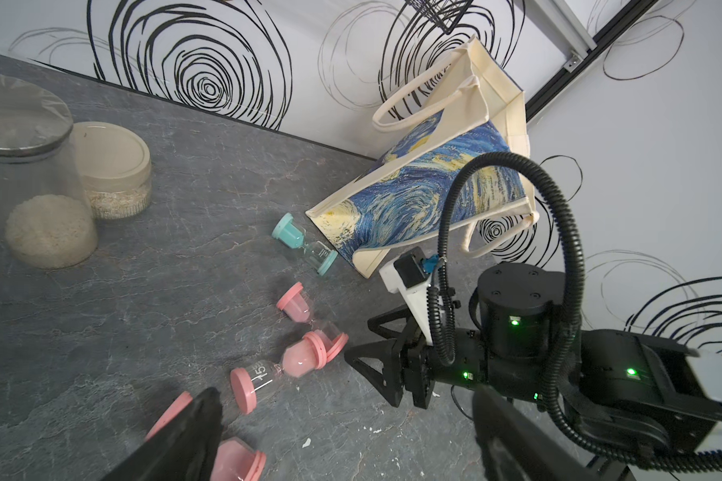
Q: Need depth of the canvas bag at [376, 216] from the camera. Use centimeters. Return JSON.
A: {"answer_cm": 47.4}
Q: In image terms, is the tall jar at [50, 234] left of the end effector? Return JSON.
A: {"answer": true}
Q: The tall jar at [50, 234] — how far ahead of the fingertips along the approach axis, in centimeters? Return JSON.
A: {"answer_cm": 15.9}
Q: Determine the left-right offset of the canvas bag at [376, 216] from the fingertips. Use centimeters. Return JSON. Count right as positive.
A: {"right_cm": 5.4}
